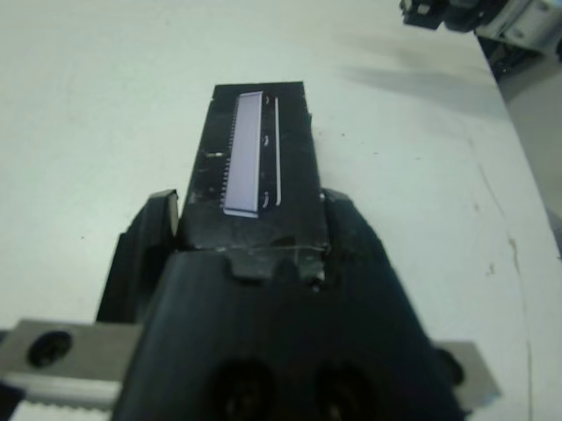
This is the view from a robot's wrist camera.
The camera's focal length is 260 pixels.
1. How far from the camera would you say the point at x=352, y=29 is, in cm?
about 35.2 cm
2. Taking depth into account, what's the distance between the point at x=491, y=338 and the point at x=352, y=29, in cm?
about 38.4 cm
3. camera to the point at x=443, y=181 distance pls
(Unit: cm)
about 24.0 cm
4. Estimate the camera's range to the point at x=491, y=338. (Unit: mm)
about 175 mm
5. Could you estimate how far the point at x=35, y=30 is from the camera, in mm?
about 269 mm
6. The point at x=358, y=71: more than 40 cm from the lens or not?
no
